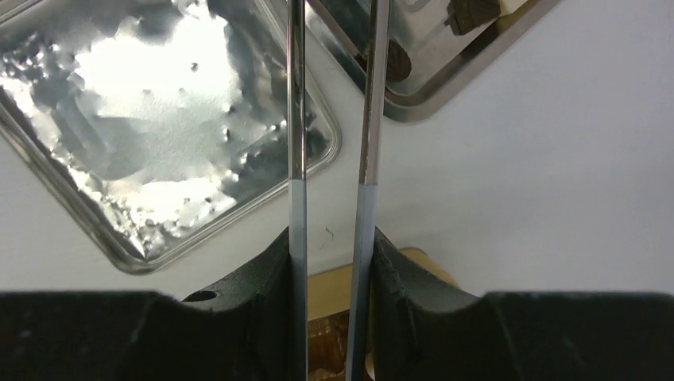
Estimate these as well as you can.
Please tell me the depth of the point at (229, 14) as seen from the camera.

Approximately 23 centimetres.

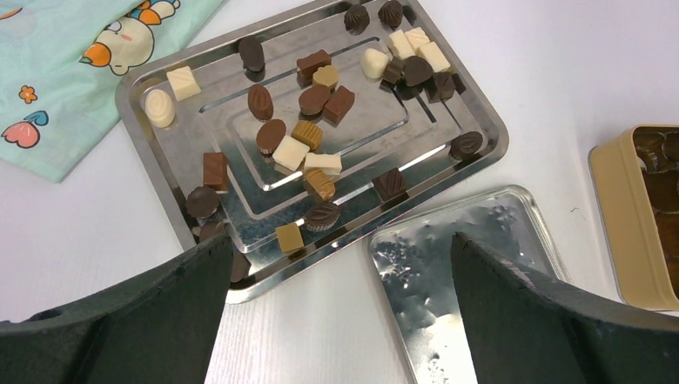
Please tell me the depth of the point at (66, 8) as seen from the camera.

Approximately 36 centimetres.

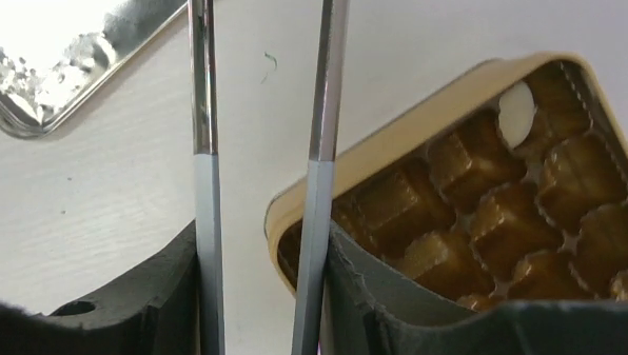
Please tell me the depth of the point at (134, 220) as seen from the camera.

Approximately 26 centimetres.

